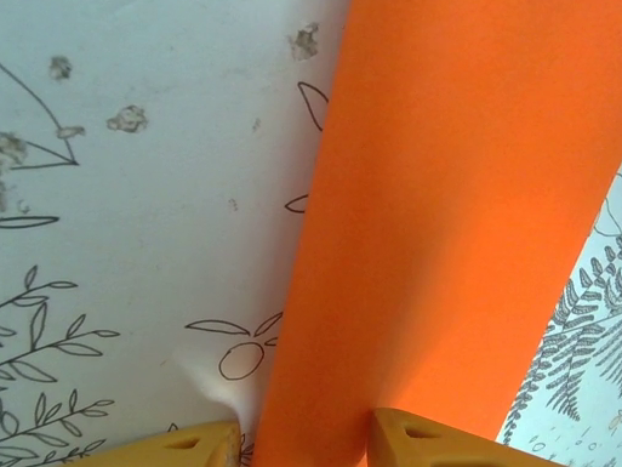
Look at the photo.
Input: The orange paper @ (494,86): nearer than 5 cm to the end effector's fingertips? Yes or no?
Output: no
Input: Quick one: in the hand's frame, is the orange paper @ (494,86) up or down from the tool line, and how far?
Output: 6.3 cm up
